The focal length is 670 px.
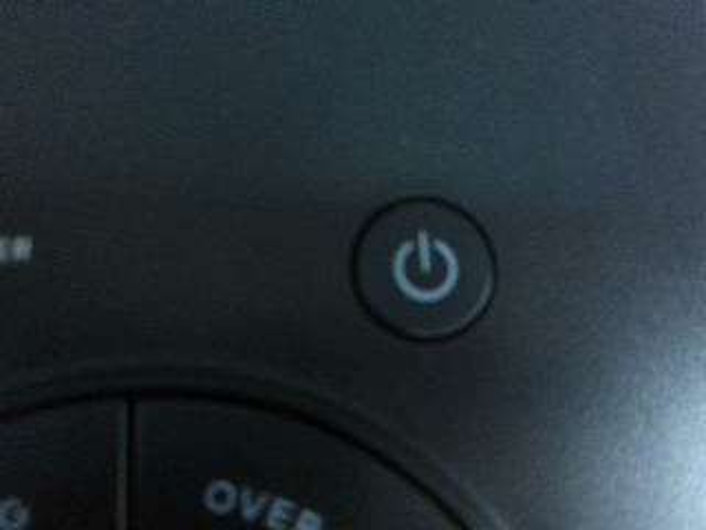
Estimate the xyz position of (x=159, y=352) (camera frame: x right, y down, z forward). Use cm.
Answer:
(-1.6, 0.7, 5.3)

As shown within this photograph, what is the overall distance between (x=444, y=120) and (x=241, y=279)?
0.02m

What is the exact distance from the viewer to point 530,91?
0.203ft

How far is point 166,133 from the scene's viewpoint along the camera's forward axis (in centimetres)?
5.7

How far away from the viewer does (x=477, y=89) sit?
0.200 ft

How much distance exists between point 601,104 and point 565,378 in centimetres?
2.5

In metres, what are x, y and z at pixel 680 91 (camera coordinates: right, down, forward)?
(0.030, -0.016, 0.064)

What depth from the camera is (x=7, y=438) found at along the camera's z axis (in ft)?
0.16

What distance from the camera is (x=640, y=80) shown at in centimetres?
6.4

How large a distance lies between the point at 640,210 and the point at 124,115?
0.05 m

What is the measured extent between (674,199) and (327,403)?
3.6 cm

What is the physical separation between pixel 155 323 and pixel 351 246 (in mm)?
17

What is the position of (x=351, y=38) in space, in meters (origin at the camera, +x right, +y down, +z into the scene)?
(-0.001, -0.020, 0.060)

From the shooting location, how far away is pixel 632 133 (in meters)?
0.06

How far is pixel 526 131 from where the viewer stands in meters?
0.06

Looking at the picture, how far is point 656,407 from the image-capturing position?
0.189 ft

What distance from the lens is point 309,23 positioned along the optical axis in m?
0.06

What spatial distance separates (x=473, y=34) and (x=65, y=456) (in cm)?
4.9
